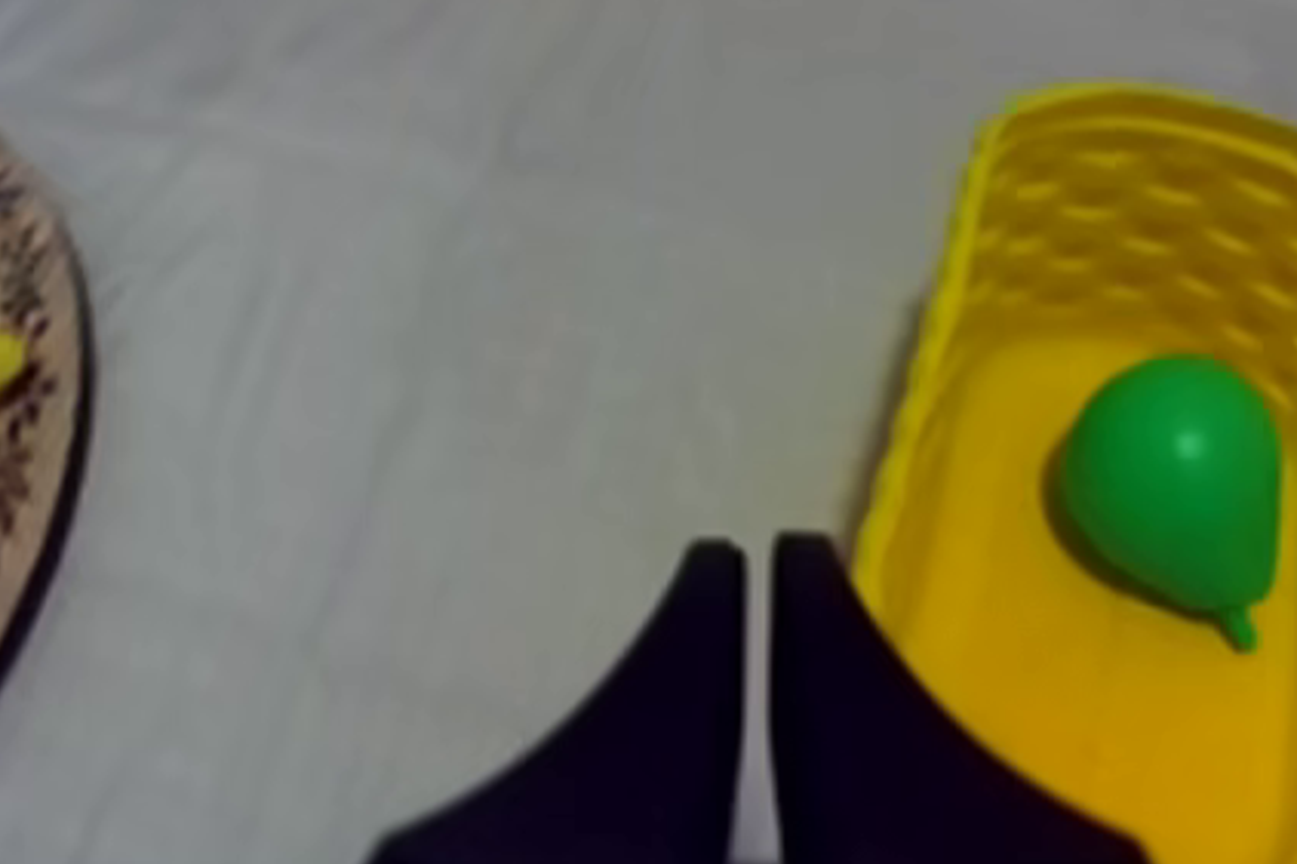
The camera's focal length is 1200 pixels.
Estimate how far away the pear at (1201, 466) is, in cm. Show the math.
Physical size ≈ 6.6 cm
Edges: (1135, 583), (1248, 386)
Apparent size = √((1248 − 1135)² + (583 − 386)²) = 227 px
Depth = focal length × physical size / apparent size = 1200 × 6.6 / 227 = 34.9 cm
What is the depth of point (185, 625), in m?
0.280
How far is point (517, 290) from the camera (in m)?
0.360
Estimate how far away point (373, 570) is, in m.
0.302
